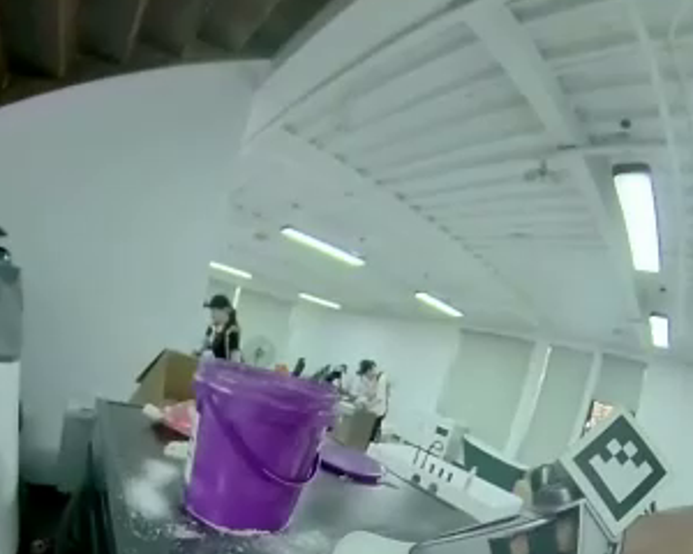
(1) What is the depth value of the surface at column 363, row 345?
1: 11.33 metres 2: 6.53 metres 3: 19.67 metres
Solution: 2
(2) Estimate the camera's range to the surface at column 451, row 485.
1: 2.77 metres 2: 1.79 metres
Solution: 1
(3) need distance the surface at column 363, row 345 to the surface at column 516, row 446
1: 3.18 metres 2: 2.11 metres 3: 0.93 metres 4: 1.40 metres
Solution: 1
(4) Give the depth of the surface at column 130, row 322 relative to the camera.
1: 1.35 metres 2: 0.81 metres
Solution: 1
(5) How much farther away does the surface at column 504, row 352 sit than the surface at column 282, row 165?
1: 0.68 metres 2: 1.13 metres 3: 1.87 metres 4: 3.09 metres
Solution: 4
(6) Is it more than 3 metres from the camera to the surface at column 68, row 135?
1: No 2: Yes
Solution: 1
